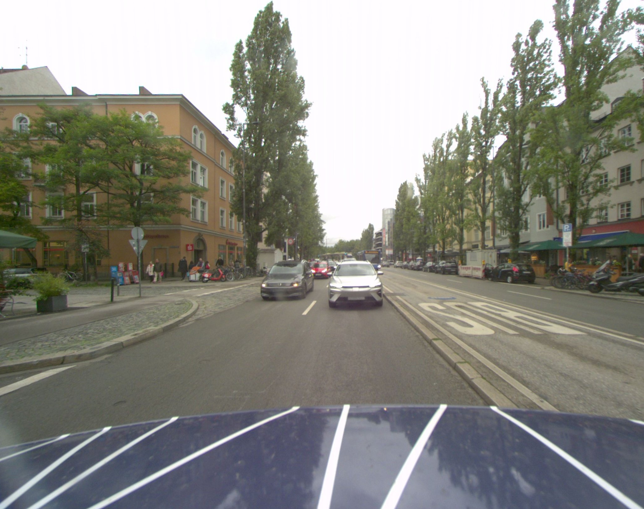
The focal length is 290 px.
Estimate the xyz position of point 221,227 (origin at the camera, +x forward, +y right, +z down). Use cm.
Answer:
(3665, -1213, -332)

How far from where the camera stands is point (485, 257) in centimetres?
2347

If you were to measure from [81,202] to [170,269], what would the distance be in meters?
8.50

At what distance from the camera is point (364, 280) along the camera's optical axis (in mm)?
9312

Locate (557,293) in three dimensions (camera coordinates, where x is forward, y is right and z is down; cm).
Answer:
(1358, 1211, 201)

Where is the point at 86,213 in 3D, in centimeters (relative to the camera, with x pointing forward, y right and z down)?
(2431, -1817, -311)

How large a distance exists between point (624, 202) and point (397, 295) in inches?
949

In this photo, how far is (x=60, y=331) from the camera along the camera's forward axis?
7.49 meters

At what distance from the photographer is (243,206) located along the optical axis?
28.5 metres

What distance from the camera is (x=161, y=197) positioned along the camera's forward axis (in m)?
25.2

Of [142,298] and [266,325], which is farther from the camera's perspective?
[142,298]

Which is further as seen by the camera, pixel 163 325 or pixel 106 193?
pixel 106 193

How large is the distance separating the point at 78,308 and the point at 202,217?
22.6m

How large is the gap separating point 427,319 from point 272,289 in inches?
252

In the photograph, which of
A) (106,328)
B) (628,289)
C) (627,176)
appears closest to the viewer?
(106,328)

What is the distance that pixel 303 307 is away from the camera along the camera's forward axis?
34.6ft

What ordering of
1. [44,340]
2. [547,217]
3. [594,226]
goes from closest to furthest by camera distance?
[44,340] < [594,226] < [547,217]

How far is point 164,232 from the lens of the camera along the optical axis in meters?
28.4

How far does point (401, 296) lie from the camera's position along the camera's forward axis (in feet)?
38.5

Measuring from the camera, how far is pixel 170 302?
11.9m

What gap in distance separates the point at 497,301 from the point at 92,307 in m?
15.3

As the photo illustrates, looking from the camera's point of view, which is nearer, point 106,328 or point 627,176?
point 106,328

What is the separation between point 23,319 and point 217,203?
2778cm
